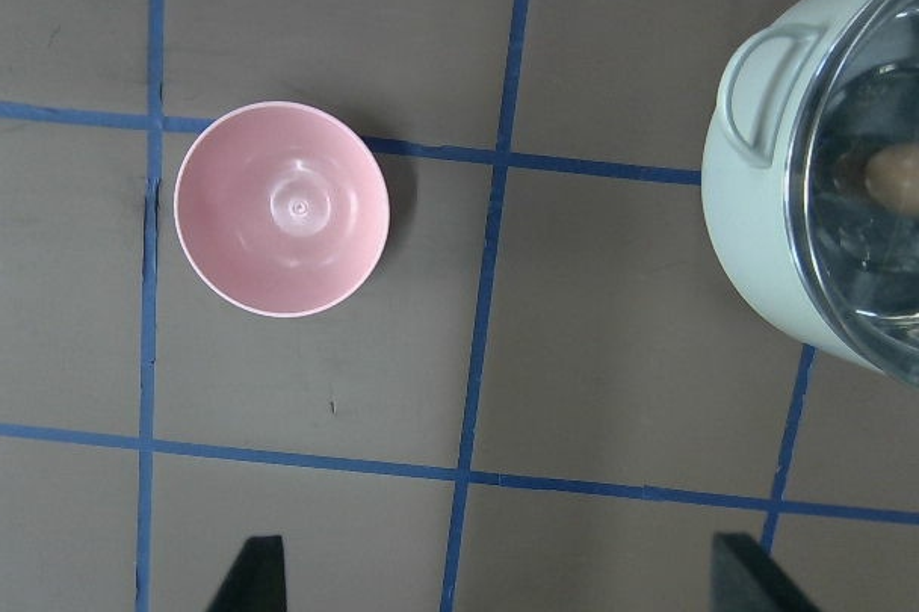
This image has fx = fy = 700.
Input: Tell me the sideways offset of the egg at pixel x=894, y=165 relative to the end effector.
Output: Right by 26.4 cm
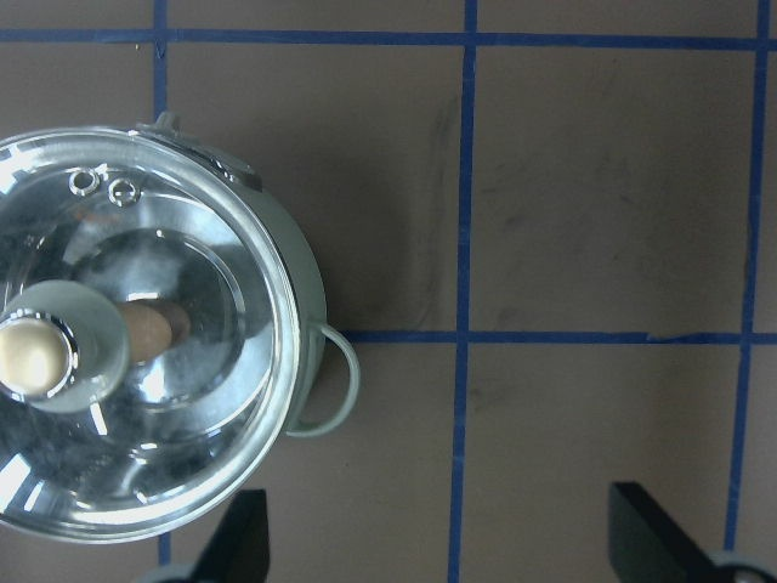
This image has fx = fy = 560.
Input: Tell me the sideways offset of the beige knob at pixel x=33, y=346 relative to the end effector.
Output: Left by 17.6 cm
